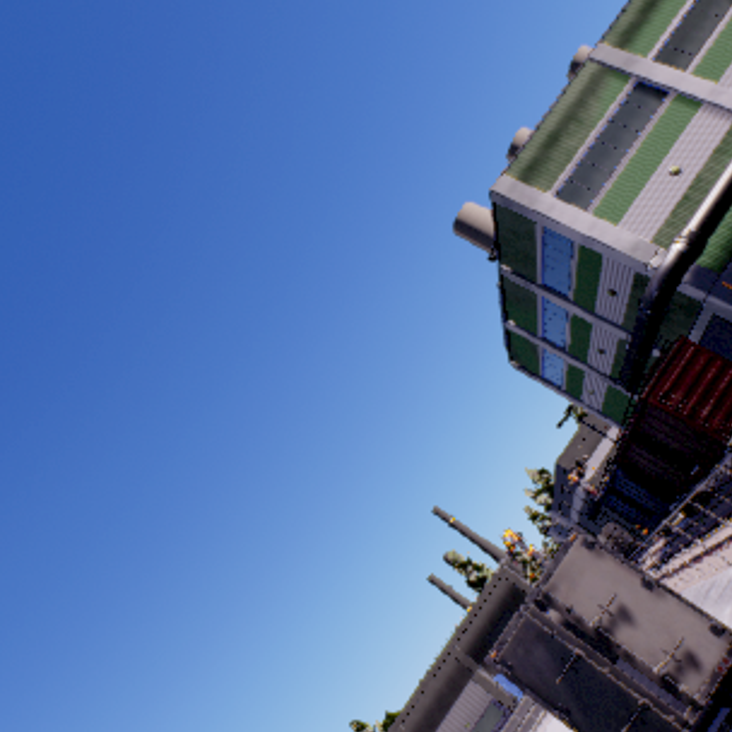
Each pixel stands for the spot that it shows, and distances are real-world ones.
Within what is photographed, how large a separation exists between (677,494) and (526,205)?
61.6 ft

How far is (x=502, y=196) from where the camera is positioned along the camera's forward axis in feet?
115

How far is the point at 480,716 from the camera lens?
7543 cm

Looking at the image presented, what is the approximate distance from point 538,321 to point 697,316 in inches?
539

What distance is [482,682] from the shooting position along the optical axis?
250 ft

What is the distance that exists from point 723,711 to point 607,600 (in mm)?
5852

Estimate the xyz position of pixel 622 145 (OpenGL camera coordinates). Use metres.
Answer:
(11.19, 9.89, -35.08)

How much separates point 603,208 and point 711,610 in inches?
668

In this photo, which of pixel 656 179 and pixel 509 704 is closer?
pixel 656 179

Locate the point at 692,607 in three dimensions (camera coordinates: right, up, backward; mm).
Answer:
(5013, -3726, -12760)

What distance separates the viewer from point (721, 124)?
113 ft

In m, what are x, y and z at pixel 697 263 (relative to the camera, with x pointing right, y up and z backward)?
(13.25, 4.28, -32.61)

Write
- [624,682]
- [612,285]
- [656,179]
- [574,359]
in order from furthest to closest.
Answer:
[574,359]
[612,285]
[656,179]
[624,682]

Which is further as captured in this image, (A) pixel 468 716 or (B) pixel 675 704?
(A) pixel 468 716

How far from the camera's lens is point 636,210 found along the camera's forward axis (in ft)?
111

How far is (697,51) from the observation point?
35828mm

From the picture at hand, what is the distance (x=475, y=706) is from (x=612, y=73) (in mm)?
60400

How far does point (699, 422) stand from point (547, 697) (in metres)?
20.5

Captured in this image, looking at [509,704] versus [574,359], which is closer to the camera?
[574,359]

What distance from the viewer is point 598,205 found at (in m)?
34.3

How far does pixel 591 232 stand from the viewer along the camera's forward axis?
33.7 m

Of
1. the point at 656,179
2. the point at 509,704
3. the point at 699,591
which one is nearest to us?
the point at 699,591

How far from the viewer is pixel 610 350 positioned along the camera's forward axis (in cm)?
4411
